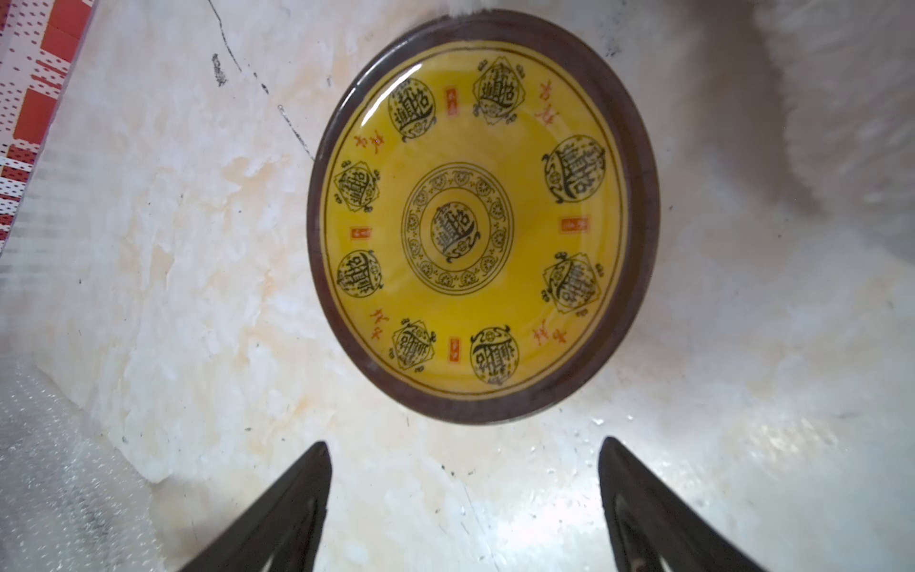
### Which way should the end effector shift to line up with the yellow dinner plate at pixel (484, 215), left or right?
right

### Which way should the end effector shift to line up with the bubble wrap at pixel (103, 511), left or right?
left

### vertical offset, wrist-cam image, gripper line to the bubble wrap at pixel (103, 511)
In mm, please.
221 millimeters down

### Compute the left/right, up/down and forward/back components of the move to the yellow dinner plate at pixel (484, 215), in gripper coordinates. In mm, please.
10 millimeters right / 50 millimeters up / 74 millimeters forward

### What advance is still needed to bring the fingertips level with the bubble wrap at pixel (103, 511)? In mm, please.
111 millimeters

